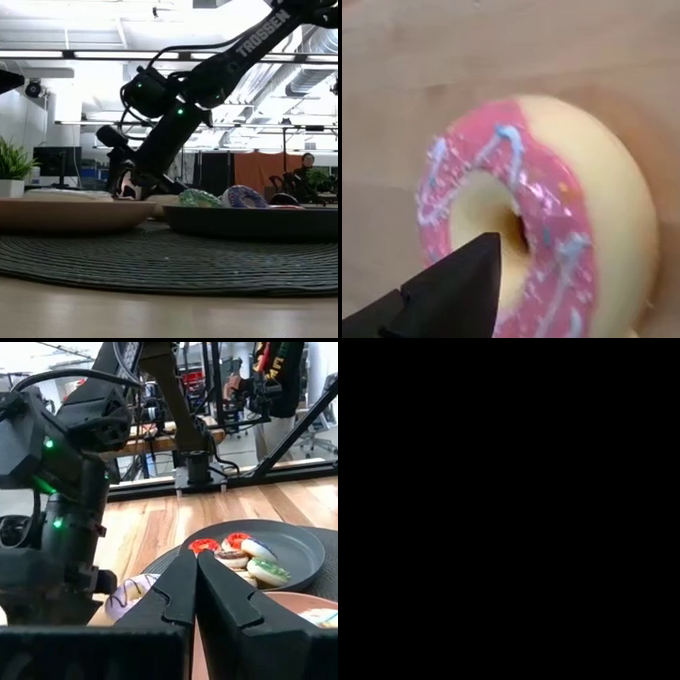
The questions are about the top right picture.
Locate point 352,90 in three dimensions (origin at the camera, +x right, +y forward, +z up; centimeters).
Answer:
(-7.9, 23.3, 4.0)

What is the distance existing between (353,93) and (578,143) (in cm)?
15.9

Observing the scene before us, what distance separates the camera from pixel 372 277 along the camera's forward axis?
23.8cm

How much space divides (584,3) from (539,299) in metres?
0.087

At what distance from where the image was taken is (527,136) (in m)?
0.115

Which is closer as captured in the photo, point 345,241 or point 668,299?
point 668,299

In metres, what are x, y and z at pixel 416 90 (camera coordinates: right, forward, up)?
(-0.040, 0.195, 0.034)

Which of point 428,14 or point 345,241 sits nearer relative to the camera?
point 428,14

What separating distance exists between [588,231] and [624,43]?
5.6cm

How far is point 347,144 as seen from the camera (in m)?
0.242

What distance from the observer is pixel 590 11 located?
0.426 ft

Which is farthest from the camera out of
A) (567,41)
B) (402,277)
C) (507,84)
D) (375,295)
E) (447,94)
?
(375,295)

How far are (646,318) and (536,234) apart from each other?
4.4 cm

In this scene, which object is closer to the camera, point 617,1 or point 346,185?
point 617,1

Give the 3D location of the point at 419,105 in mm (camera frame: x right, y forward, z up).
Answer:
(-38, 195, 27)

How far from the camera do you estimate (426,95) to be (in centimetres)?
19.0

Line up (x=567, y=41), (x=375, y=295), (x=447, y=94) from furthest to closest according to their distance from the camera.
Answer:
(x=375, y=295) > (x=447, y=94) > (x=567, y=41)

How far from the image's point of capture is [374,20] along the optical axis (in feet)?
0.702

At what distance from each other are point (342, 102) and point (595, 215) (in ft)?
0.592

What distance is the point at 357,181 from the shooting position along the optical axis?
0.784ft

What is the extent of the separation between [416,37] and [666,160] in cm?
12.3

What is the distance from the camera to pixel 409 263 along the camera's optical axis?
0.213m

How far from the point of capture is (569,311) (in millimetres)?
109
